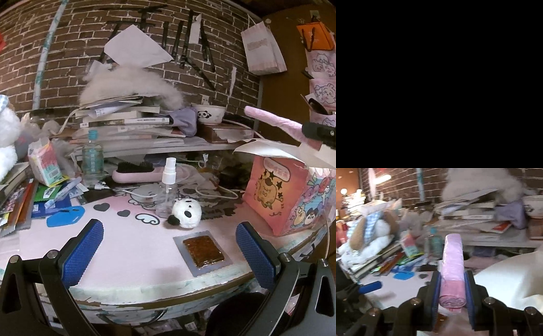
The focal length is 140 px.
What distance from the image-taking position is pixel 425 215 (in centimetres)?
69.8

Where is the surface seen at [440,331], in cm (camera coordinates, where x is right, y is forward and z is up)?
(-0.2, 25.4, -16.5)

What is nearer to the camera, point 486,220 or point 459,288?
point 459,288

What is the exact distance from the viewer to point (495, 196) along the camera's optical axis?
1.596 feet

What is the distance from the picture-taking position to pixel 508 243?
364mm

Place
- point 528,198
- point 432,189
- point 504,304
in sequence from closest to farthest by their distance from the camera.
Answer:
1. point 504,304
2. point 528,198
3. point 432,189

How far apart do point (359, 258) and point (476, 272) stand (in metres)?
0.40

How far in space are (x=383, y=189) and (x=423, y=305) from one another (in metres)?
1.45

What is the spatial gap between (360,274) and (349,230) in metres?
0.18

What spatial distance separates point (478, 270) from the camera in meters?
0.41

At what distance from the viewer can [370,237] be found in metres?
0.46

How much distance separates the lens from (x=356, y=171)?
134.1 cm

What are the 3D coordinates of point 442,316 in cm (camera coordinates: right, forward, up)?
(0.5, 28.6, -14.3)

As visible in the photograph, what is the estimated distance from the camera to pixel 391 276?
46.0 centimetres

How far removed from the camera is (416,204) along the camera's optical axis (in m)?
0.77

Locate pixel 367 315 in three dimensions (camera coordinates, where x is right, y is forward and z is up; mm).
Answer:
(-44, 70, -39)

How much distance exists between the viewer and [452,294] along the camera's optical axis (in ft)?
0.36

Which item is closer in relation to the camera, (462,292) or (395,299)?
(462,292)

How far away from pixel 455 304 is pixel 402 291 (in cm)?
30.8

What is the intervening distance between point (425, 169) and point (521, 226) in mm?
758

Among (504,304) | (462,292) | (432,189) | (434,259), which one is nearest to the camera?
(504,304)

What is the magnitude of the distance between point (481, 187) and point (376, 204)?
0.59 metres

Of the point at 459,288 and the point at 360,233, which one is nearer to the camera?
the point at 459,288
